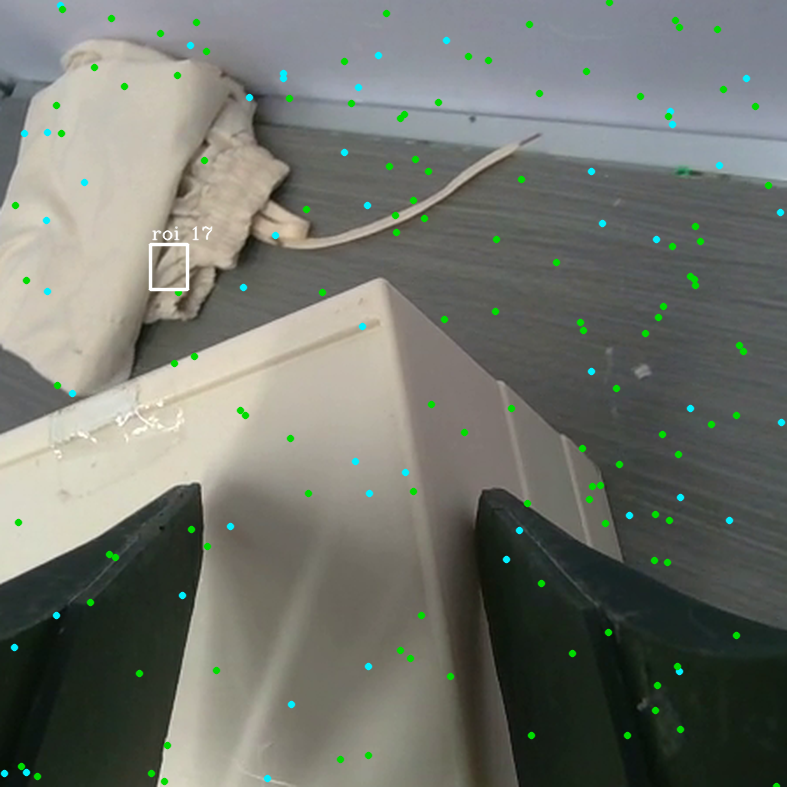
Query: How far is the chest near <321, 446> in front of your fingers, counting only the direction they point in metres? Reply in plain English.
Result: The chest near <321, 446>: 0.007 metres.
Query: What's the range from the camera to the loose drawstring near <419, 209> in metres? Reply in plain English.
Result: Looks like 0.429 metres.
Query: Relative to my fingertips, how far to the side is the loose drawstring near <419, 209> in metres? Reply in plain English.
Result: From here, 0.048 metres to the right.
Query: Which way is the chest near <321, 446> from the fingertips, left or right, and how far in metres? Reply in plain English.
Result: About 0.003 metres to the left.
